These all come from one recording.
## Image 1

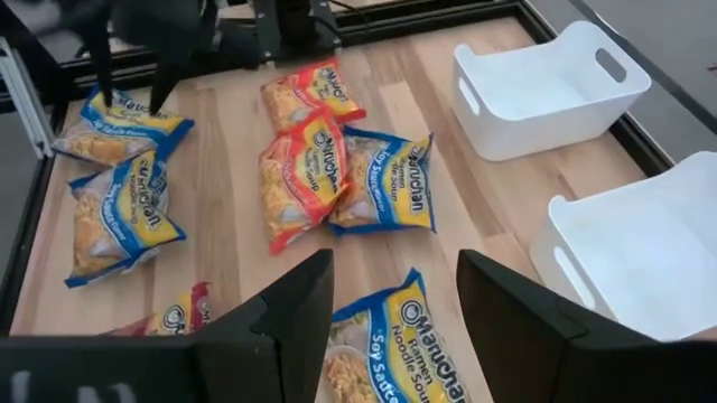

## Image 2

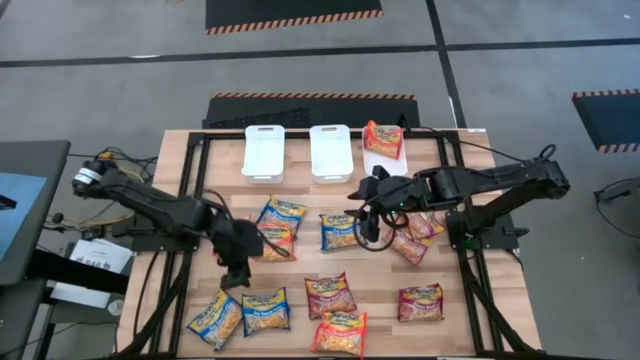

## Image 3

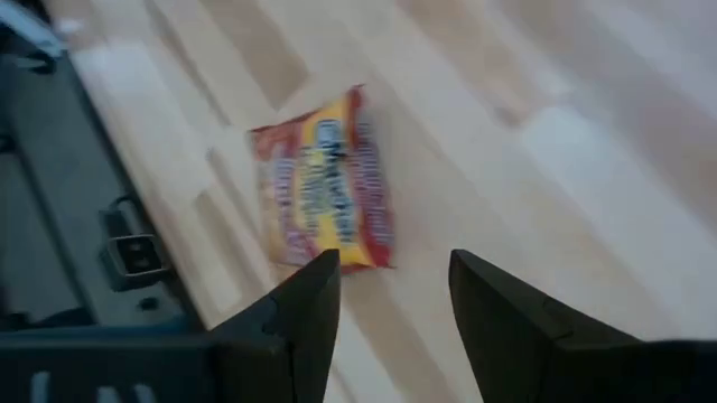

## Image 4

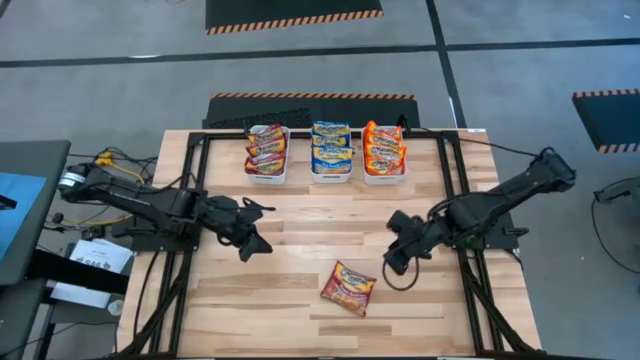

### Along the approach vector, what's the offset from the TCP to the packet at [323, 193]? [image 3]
0.142 m

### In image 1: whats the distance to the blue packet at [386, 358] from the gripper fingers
0.217 m

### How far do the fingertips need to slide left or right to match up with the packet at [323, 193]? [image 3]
0.039 m left

